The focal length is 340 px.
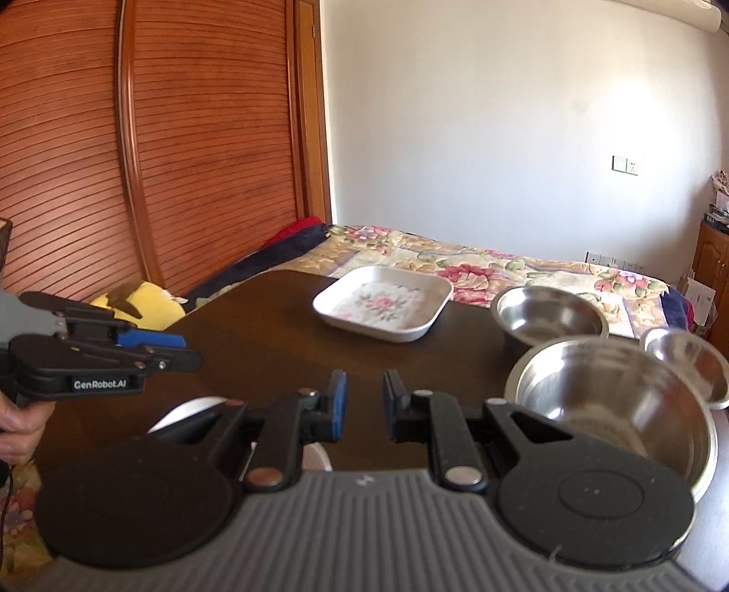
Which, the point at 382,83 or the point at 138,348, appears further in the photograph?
the point at 382,83

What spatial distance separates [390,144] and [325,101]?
58.9cm

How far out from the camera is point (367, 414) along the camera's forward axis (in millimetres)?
269

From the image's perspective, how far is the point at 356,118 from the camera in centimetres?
202.4

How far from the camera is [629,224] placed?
1.481m

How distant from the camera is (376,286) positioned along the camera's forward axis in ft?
1.540

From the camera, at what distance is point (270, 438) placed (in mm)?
70

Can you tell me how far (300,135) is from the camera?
1.208 metres

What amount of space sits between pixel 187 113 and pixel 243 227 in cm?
44.9

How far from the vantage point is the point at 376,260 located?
122.2 centimetres

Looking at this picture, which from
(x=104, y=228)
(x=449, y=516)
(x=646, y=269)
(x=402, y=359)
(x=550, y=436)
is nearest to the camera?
(x=449, y=516)

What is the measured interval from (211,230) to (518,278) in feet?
3.396

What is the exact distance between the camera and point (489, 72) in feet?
4.980

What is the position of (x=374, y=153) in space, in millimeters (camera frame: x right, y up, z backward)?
(48, 958, -2083)

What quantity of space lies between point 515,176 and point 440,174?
462 mm

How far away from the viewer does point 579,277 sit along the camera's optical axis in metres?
1.048

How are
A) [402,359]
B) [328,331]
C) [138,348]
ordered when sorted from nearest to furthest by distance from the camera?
[138,348] < [402,359] < [328,331]

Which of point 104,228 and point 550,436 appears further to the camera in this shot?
point 104,228

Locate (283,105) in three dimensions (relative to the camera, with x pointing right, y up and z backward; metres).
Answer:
(-0.320, 0.739, -1.108)

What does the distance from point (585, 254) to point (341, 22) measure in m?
2.190

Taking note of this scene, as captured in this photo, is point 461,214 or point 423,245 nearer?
point 423,245

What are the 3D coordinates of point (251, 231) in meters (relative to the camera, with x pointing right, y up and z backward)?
(-0.410, 0.239, -1.134)

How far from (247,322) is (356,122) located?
6.664 ft
